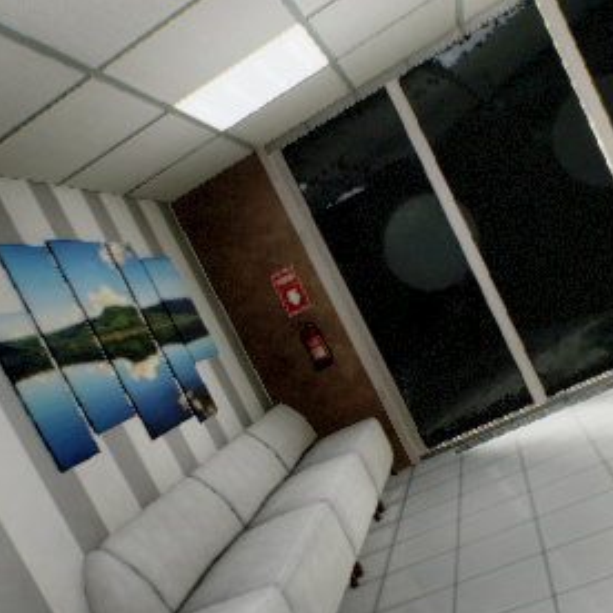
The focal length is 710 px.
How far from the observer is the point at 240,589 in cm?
332

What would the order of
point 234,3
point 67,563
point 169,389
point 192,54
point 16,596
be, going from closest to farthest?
point 16,596, point 67,563, point 234,3, point 192,54, point 169,389

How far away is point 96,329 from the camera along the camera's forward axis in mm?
4623

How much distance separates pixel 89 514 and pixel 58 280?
1.57 meters

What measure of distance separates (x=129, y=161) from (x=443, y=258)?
9.63ft

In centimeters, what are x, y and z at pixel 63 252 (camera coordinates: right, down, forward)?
(-159, -31, 475)

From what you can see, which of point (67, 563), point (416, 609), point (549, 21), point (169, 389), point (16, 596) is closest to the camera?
point (16, 596)

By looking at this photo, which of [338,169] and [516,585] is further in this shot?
[338,169]

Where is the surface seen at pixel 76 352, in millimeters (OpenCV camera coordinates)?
(-1388, 304, 4282)

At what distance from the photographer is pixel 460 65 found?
6614 millimetres

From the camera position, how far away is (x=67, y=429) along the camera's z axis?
12.5 feet

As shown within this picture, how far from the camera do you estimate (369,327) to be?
693cm

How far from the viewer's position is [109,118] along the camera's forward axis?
457 cm

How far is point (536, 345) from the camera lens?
6595 millimetres

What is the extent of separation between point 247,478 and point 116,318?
1.45 meters

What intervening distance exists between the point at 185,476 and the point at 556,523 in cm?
241

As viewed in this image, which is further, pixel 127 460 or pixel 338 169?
pixel 338 169

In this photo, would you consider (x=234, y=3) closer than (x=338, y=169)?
Yes

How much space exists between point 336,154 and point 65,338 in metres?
3.51

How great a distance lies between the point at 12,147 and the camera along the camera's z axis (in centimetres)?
425

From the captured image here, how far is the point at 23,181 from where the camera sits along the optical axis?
4.80 m

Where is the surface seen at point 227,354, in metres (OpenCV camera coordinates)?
(-0.73, 0.49, 6.55)

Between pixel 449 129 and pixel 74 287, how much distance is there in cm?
370
